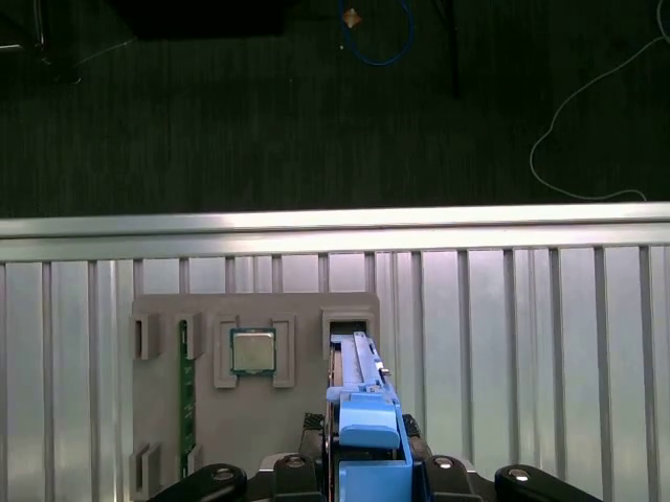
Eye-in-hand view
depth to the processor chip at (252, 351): 330 mm
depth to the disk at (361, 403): 136 mm
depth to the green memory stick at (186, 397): 325 mm
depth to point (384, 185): 1177 mm
